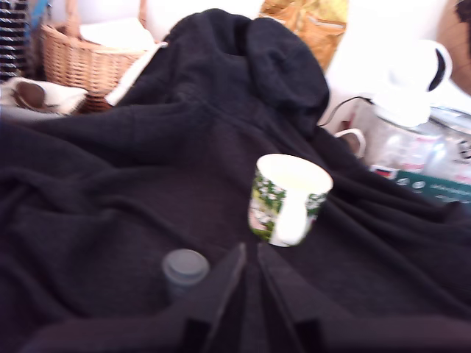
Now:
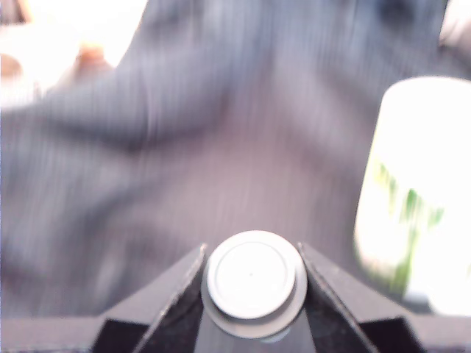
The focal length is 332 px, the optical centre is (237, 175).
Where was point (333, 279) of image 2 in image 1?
on the gripper
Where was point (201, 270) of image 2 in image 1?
on the gripper
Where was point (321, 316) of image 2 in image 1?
on the gripper
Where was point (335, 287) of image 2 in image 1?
on the gripper
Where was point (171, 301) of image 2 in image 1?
on the gripper
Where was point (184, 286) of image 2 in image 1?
on the gripper
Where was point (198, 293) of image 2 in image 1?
on the gripper
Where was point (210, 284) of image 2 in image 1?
moved
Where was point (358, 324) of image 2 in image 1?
on the gripper
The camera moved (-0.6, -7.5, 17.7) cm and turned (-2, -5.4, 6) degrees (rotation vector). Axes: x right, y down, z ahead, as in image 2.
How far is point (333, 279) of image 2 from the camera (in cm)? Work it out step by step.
Match in image 1: it moves with the camera, so can't triangulate
Depth ≈ 9.7 cm
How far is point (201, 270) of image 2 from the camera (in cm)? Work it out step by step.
Match in image 1: it moves with the camera, so can't triangulate
Depth ≈ 11.5 cm
